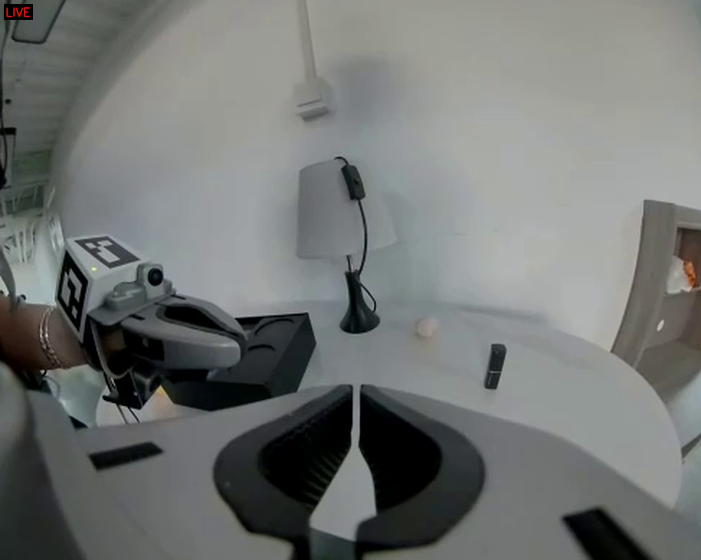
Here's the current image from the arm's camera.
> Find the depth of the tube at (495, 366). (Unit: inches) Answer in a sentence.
The camera is separated from the tube at (495, 366) by 10.4 inches.
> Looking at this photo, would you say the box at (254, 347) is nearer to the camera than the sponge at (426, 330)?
Yes
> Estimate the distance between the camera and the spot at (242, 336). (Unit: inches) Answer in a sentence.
From the viewpoint of this photo, the spot at (242, 336) is 6.7 inches away.
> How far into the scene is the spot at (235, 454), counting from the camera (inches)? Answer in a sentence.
The distance from the camera to the spot at (235, 454) comes out to 1.8 inches.
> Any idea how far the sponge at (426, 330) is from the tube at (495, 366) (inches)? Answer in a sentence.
The estimated distance from the tube at (495, 366) to the sponge at (426, 330) is 6.8 inches.
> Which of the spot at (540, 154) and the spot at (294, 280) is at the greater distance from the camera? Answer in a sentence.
For the spot at (540, 154) versus the spot at (294, 280), the deeper object is the spot at (294, 280).
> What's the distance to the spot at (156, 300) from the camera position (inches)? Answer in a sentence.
In camera coordinates, the spot at (156, 300) has a depth of 6.7 inches.
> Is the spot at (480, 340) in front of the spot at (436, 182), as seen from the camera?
Yes
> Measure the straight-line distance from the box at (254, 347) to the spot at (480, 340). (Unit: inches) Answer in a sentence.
A straight line from the box at (254, 347) to the spot at (480, 340) would be 17.0 inches long.
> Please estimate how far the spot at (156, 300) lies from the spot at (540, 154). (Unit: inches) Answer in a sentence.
The distance separating the spot at (156, 300) and the spot at (540, 154) is roughly 31.0 inches.
